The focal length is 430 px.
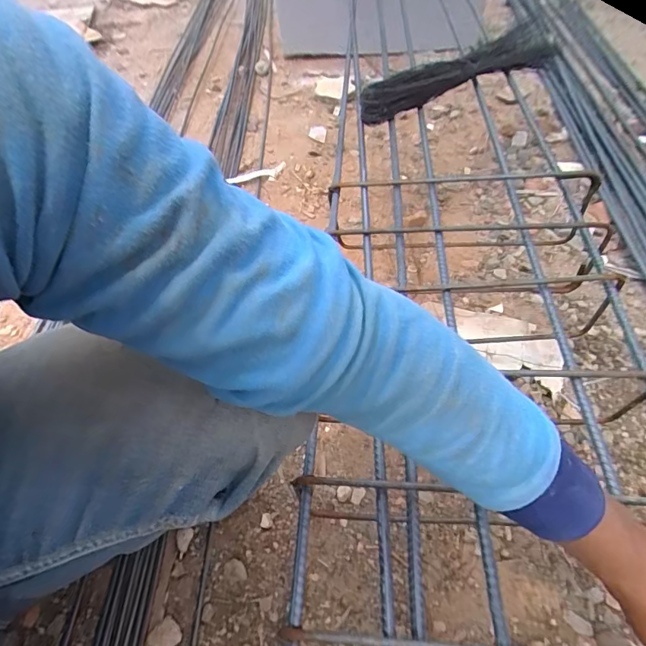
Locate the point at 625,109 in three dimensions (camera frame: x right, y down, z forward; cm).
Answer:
(75.5, -53.1, 107.7)

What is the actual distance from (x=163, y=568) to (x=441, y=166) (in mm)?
908

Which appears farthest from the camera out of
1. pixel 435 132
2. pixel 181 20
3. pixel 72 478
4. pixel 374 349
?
pixel 181 20

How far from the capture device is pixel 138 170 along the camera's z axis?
163 millimetres

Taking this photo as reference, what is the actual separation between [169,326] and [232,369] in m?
0.035

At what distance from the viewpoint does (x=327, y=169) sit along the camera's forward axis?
3.139 feet

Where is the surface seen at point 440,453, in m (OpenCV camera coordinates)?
(0.071, 0.079, 0.261)

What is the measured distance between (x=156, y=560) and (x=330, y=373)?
443 mm

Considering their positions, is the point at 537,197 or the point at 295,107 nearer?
the point at 537,197

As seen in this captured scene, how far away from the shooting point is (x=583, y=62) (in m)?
1.202

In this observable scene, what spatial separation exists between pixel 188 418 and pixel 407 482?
0.702 feet

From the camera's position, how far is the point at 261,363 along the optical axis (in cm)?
20.0

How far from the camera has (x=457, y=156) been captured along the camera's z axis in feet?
3.226

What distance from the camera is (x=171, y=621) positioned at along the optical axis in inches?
18.52

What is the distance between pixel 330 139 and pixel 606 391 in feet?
2.631

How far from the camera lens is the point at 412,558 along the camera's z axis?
1.154ft

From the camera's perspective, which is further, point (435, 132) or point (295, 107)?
point (295, 107)

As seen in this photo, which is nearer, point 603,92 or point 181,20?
point 603,92

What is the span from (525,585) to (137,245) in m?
0.538

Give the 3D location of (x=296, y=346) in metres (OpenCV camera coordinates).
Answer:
(-0.012, 0.011, 0.200)

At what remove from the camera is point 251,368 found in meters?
0.200

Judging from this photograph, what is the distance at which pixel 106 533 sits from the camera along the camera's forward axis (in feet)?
0.902

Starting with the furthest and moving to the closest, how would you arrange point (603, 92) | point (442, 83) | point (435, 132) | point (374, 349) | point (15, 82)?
point (603, 92)
point (435, 132)
point (442, 83)
point (374, 349)
point (15, 82)
